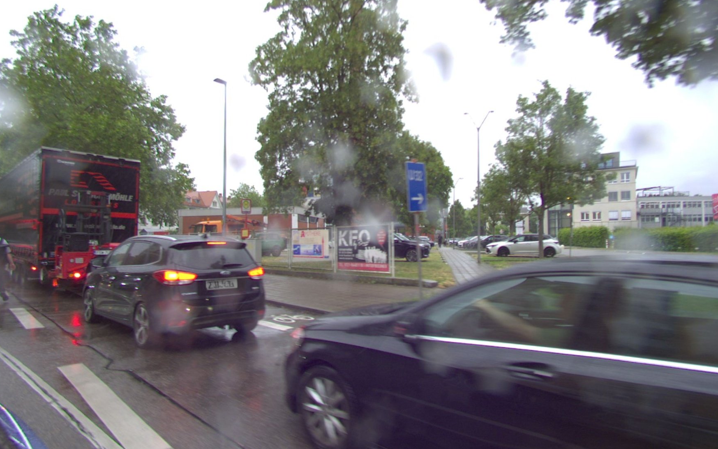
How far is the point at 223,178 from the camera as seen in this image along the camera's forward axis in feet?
61.8

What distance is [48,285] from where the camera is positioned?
10521 mm

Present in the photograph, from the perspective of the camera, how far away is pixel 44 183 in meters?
11.1

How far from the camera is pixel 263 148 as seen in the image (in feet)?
62.5

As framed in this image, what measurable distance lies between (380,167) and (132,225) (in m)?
8.66

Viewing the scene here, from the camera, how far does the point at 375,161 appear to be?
53.6 feet

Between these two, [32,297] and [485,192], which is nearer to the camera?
[32,297]

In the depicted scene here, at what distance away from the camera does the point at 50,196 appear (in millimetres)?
11076

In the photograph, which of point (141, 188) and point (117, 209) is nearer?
point (117, 209)

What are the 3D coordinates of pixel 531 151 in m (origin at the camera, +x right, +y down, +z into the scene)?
(8.19, -3.39, 19.85)

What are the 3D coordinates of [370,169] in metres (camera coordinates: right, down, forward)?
(0.44, -2.03, 15.52)

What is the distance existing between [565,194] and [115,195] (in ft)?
63.2

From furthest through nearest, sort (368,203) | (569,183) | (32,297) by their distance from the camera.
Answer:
1. (569,183)
2. (368,203)
3. (32,297)

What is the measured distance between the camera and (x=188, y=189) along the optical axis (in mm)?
29235

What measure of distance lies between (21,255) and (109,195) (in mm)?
2682

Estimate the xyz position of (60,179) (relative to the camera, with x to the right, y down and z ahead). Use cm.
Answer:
(-841, -121, 1126)

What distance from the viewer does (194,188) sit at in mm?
29385

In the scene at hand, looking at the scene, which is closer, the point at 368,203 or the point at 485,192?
the point at 368,203

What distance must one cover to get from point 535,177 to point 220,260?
18.0 metres

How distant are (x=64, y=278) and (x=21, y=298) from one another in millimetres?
1335

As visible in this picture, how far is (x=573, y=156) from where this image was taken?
20.0 m

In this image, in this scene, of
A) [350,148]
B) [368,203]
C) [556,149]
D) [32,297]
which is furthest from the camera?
[556,149]

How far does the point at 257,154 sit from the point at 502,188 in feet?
43.8
